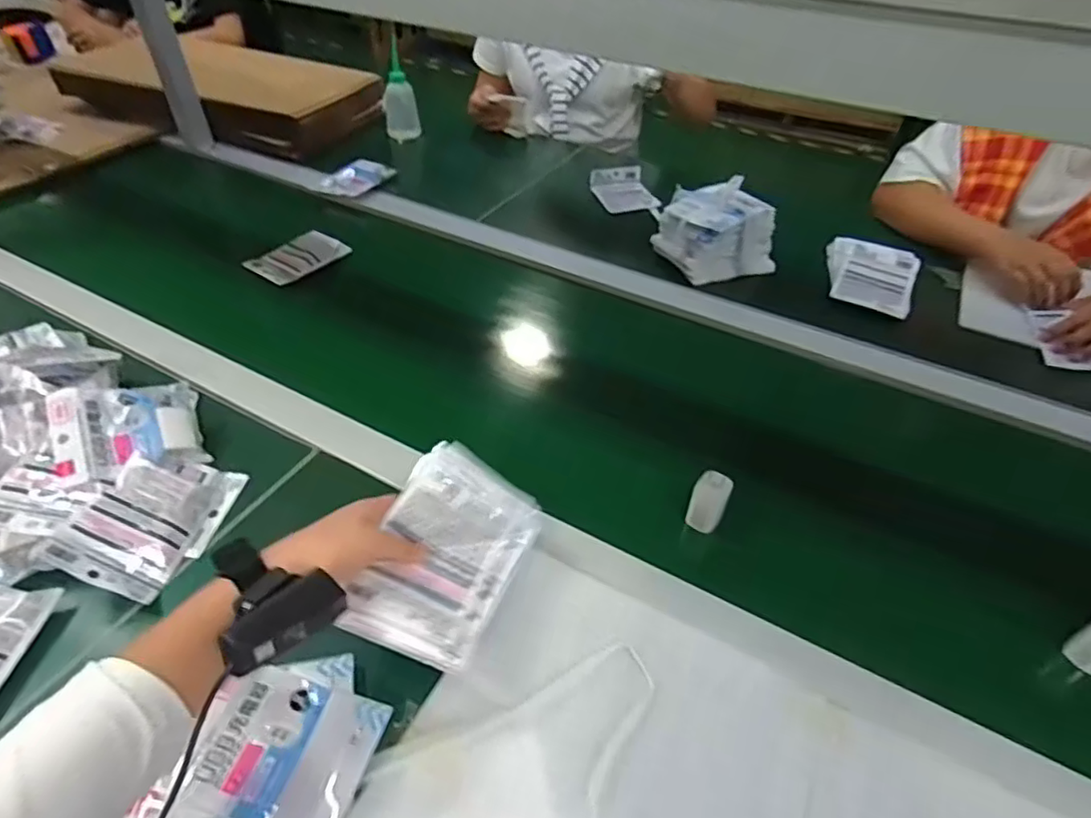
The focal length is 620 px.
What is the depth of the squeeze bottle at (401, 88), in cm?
125.3
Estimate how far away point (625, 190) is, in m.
1.105
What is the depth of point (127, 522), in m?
0.554
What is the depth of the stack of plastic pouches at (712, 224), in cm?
94.1
